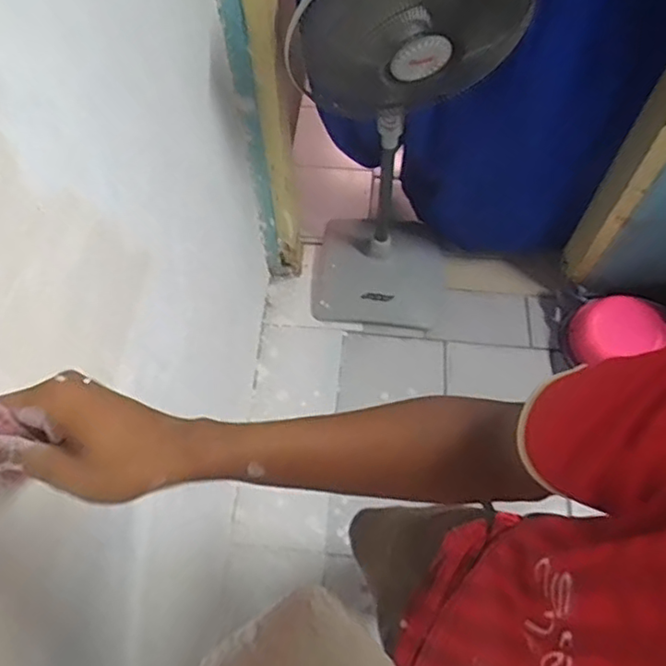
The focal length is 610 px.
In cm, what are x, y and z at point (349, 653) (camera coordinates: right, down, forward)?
(1.0, 23.1, 48.9)

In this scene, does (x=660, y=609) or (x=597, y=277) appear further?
(x=597, y=277)

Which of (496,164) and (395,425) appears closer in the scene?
(395,425)

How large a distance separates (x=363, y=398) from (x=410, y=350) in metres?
0.192

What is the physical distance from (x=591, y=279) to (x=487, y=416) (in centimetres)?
155.8

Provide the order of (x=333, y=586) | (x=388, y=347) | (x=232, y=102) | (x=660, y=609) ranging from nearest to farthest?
(x=660, y=609)
(x=232, y=102)
(x=333, y=586)
(x=388, y=347)

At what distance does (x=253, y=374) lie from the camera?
5.623 feet

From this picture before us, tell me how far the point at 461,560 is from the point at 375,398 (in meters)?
1.129

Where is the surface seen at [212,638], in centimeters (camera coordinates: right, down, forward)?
(-25.4, 62.5, 137.2)

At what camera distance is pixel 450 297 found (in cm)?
181.0

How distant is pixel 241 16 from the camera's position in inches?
42.11

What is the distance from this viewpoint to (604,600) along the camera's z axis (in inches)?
12.35

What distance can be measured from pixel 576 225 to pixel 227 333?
102.2cm

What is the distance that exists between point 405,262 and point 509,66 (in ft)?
2.473

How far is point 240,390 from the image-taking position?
5.515ft

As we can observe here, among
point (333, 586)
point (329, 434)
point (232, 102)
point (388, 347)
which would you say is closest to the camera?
point (329, 434)

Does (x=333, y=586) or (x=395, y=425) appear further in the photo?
(x=333, y=586)

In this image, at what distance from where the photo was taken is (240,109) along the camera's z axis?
127.7 cm

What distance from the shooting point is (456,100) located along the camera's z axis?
121.4 centimetres

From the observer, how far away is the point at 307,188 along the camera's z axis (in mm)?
1988

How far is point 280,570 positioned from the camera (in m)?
1.462

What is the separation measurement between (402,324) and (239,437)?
139.2 centimetres

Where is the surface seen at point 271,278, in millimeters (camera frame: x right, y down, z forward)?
(-183, -166, 1799)
